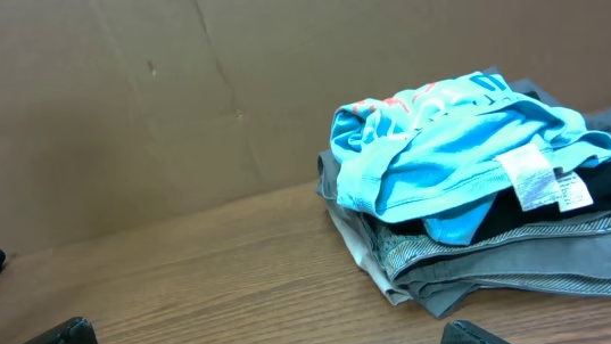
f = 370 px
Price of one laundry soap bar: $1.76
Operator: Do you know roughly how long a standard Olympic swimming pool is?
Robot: 50 metres
Operator: gripper pushed 5 in where it points... still short of the white label located at column 533, row 175? Answer yes or no.
Robot: yes
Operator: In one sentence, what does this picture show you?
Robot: It shows a pile of turquoise, grey and black fabric on a wood-grain surface, with a plain brownish backdrop behind it.
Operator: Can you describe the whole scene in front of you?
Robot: A pile of fabric items, probably clothes, sits on a brown wood-grain surface, with a bright turquoise piece bunched up on top of grey and black ones. White tags hang from the pile, and a plain brownish surface rises behind it. The dark tips of my gripper show at the bottom edge.
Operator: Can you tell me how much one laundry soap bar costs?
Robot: $1.76
